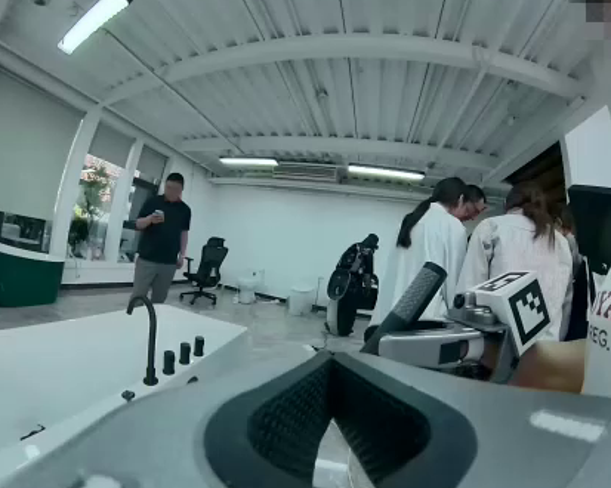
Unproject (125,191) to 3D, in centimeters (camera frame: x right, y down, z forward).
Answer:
(-308.4, -88.2, 323.2)

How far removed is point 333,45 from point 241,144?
248.8 cm

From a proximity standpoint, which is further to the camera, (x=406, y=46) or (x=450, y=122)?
(x=450, y=122)

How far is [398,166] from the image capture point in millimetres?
3552

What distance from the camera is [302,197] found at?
4.70 metres

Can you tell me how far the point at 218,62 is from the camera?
1.69m

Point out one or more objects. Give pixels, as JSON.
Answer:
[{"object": "bathtub", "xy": [15, 389]}]

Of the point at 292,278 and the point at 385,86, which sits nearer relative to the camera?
the point at 385,86

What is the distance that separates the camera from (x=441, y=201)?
0.92m

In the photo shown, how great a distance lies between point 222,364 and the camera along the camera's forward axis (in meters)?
1.06

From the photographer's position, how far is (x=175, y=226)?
2.03m

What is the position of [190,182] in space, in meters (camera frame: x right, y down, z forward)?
(-2.527, -1.329, 4.542)

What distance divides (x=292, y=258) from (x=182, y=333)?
139.66 inches

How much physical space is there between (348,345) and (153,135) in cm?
462.9

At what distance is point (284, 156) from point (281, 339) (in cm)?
324.4

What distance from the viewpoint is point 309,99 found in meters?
2.35

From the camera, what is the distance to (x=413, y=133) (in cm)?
253.1
